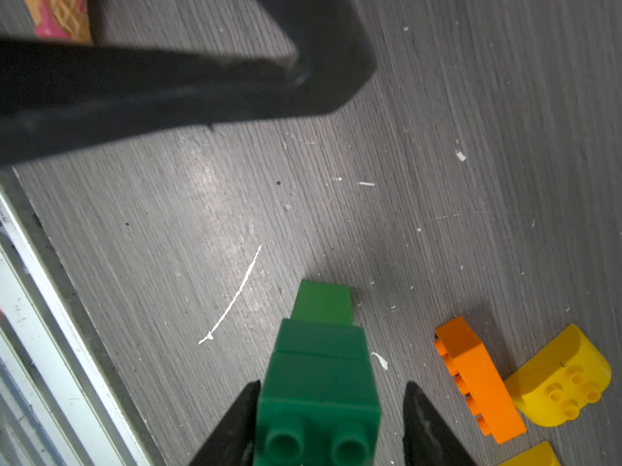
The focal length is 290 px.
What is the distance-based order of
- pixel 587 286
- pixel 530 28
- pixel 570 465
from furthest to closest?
pixel 570 465 → pixel 587 286 → pixel 530 28

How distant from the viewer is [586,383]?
163mm

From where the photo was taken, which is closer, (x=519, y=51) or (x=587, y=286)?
(x=519, y=51)

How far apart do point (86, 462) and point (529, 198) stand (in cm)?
35.4

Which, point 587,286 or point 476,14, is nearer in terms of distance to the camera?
point 476,14

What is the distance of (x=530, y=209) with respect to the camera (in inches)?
6.48

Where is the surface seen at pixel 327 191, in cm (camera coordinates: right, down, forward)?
(1.0, -2.3, 17.5)

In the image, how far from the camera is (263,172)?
0.18 m

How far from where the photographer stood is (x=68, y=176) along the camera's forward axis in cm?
19.0

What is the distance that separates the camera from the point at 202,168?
0.18 metres

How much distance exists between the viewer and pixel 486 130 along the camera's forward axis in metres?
0.16

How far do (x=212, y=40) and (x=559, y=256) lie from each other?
0.776ft

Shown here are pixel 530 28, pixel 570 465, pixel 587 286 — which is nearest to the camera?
pixel 530 28

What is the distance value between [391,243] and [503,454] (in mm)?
171

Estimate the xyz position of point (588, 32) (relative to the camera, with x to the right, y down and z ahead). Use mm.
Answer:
(150, -101, 143)

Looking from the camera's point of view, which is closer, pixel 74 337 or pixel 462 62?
pixel 462 62

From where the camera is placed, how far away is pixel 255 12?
0.16 meters

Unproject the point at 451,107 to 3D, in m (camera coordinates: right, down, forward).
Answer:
(0.080, -0.066, 0.158)

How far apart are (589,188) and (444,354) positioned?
0.418ft

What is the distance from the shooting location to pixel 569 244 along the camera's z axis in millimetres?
166

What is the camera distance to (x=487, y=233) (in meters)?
0.17

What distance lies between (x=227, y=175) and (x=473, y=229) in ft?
0.50

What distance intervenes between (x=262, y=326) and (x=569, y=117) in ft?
0.72
